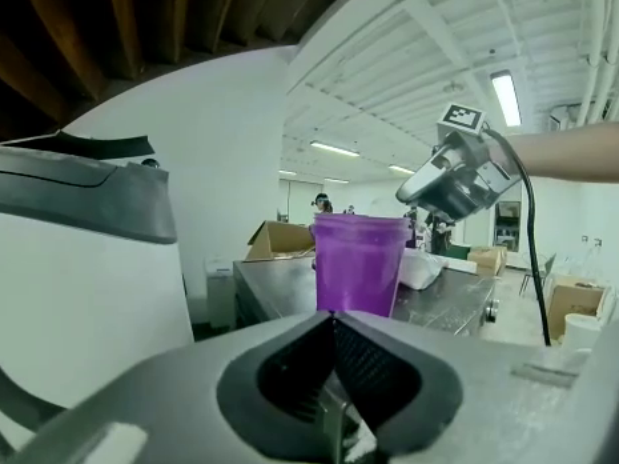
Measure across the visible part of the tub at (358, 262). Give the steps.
Real size ≈ 12.7 cm
Edge pixels: (316, 260), (399, 268)
Apparent size = sqrt((399 - 316)^2 + (268 - 260)^2) = 83 px
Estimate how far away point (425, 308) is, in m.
0.330
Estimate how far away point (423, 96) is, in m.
2.329
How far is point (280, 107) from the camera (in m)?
1.603
